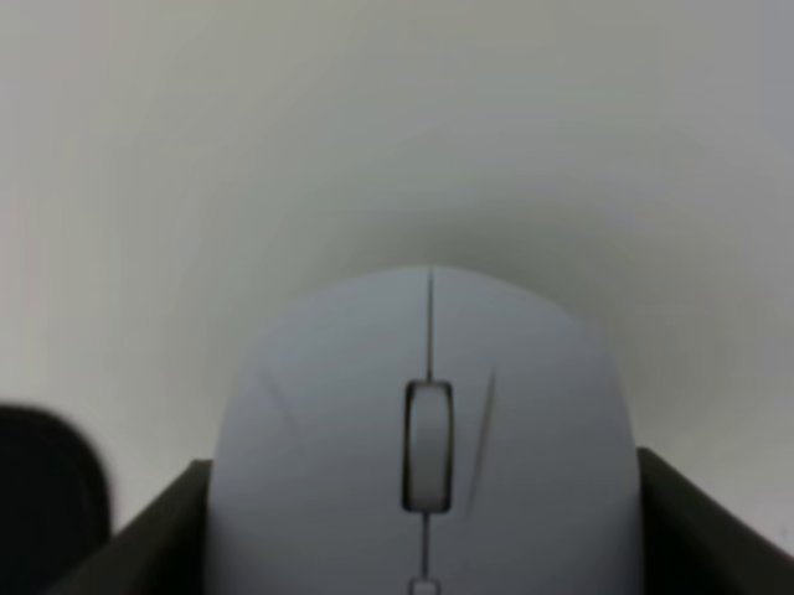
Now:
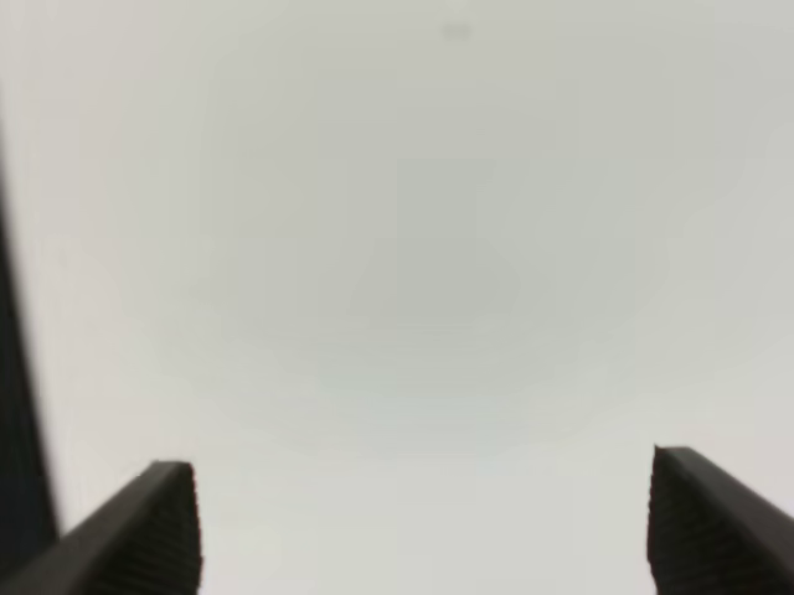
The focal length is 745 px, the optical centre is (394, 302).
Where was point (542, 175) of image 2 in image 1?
out of view
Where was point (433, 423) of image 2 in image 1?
out of view
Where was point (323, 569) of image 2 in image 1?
out of view
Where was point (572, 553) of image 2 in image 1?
out of view
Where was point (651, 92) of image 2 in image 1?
out of view
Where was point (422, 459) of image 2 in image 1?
out of view
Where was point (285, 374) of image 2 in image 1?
out of view
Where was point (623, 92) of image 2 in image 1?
out of view
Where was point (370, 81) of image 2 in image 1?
out of view
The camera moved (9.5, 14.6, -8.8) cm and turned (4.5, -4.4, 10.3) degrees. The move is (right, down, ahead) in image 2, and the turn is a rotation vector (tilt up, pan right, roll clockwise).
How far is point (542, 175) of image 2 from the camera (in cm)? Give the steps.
Match in image 1: out of view, so can't triangulate
Depth: about 23.9 cm
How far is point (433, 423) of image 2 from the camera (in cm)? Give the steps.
Match in image 1: out of view, so can't triangulate
Depth: about 24.8 cm
